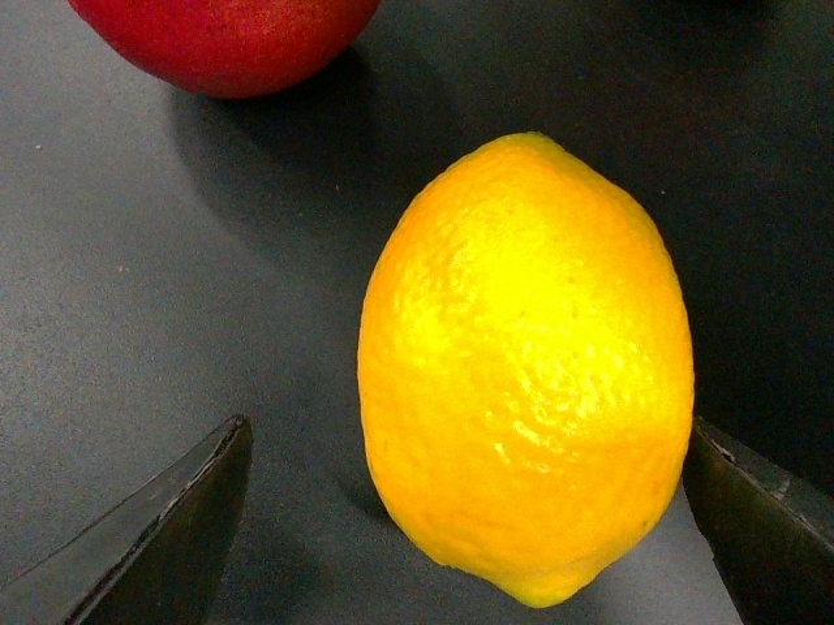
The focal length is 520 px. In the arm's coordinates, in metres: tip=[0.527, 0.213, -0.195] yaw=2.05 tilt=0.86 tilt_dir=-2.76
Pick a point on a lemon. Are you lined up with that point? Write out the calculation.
Lemon: pixel (528, 376)
Going straight down, the gripper lands at: (457, 435)
Error right in the image ≈ 0.005 m
Error up in the image ≈ 0.005 m
Image right, in the arm's axes = (cos(yaw), sin(yaw)) = (cos(2.05), sin(2.05)) = (-0.461, 0.887)
Image up, in the arm's axes = (-sin(yaw), cos(yaw)) = (-0.887, -0.461)
Move = error right · image right + error up · image up = 0.005 · (-0.461, 0.887) + 0.005 · (-0.887, -0.461) = (-0.007, 0.002) m
Goal = tip + move = (0.527, 0.213) + (-0.007, 0.002) = (0.520, 0.215) m
Distance to move = √((-0.007)² + 0.002²) = 0.007 m
Lined up (within 0.02 m)? 0.007 < 0.02, so yes
